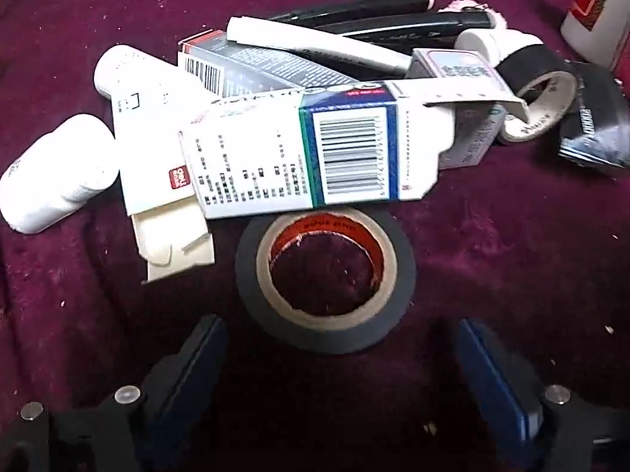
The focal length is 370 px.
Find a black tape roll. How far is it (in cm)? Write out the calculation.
Location: (375, 230)
Opposite edges: (236, 281), (415, 281)
Span in pixels = 415 - 236 = 179 px
Real span: about 6.0 cm
Depth = focal length * real span / span in pixels = 370 * 6.0 / 179 = 12.4 cm
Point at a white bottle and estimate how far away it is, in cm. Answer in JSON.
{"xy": [71, 163], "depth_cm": 10.7}
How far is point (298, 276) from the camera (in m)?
0.133
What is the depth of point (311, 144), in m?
0.108
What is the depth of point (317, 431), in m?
0.105
